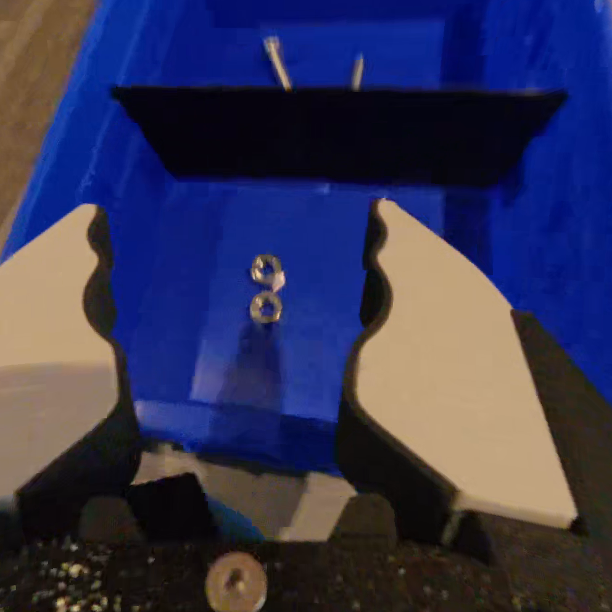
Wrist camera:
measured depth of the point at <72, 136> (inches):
7.7
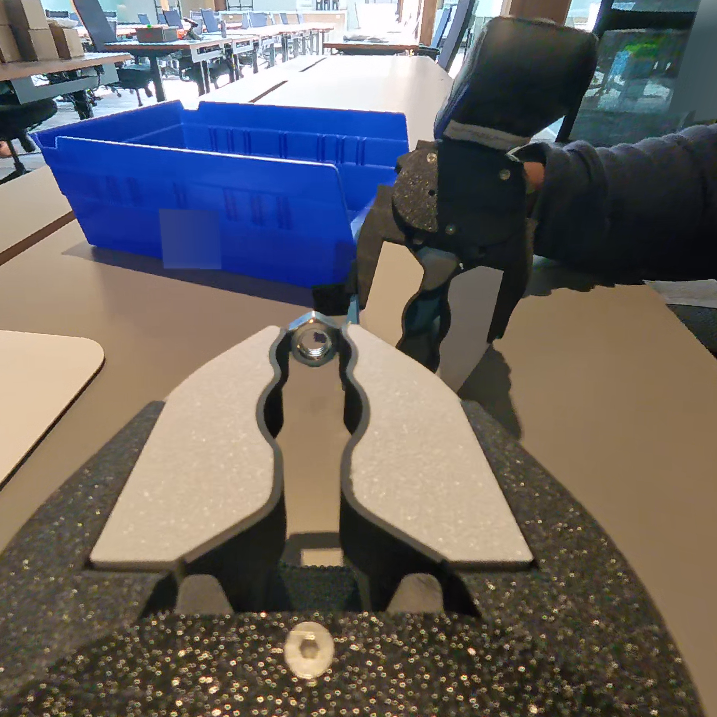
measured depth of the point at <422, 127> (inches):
35.3
